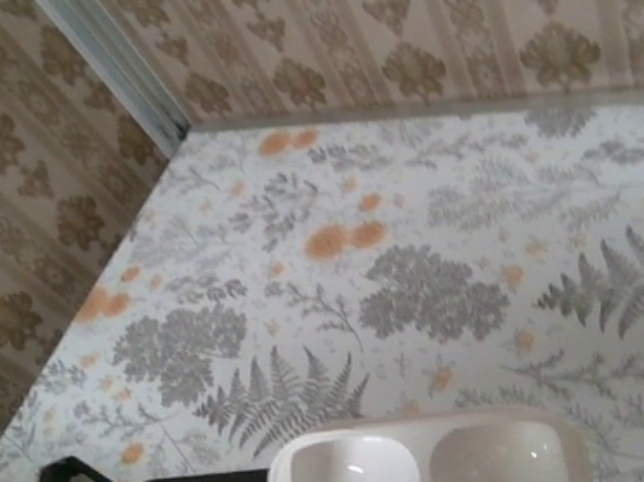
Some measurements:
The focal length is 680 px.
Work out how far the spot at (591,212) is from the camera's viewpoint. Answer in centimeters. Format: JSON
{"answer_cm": 51.8}

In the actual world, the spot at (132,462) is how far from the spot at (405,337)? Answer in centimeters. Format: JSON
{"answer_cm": 25.5}

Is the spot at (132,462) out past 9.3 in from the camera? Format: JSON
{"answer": true}

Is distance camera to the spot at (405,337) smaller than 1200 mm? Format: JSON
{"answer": true}

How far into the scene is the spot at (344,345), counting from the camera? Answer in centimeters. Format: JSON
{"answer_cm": 53.9}

